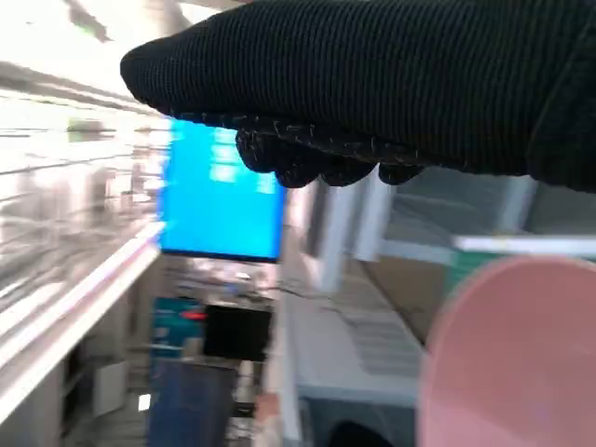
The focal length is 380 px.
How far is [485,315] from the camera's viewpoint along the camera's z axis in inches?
8.89

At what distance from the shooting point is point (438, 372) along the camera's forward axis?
241mm

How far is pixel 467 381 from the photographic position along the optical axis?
9.36 inches

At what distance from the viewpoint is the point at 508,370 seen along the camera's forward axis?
228 mm

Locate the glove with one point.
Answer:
[373,85]

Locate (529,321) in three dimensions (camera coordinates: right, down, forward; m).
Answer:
(0.133, 0.057, 0.213)

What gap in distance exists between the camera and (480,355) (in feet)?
0.769

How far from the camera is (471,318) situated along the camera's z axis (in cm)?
23.0

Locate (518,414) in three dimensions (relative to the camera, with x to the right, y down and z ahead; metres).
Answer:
(0.133, 0.116, 0.224)

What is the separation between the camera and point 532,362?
0.721ft

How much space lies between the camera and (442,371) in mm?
241
